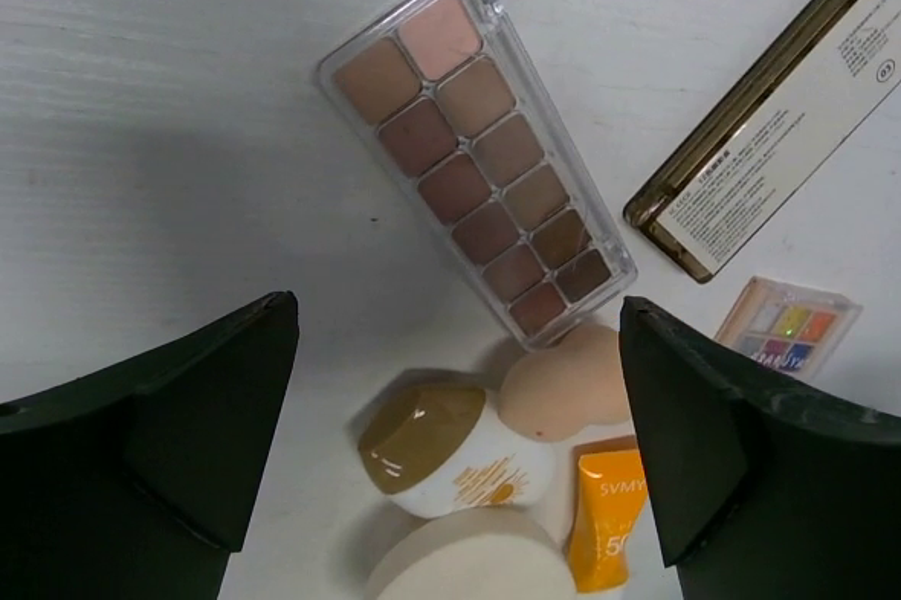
Input: If a ripple spread out evenly in all directions from the camera, which object would it pass first, the multicolour palette near x=785, y=325 or the slim brown palette near x=439, y=87? Answer in JSON.
Output: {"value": "the slim brown palette"}
Input: Which side should I shove the multicolour palette near x=785, y=325 from, left or right, so it slides out of the frame across the closer side edge? Answer in JSON.
Output: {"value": "left"}
Input: Which way should the wrist shift in the image, right or left, to go from hovering above the slim brown palette near x=439, y=87 to hovering above the multicolour palette near x=785, y=325? Answer in JSON.
Output: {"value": "right"}
Input: With a dark bar growing down from the image's top, would the multicolour palette near x=785, y=325 stay uncovered longer than the slim brown palette near x=439, y=87? Answer in JSON.
Output: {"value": "yes"}
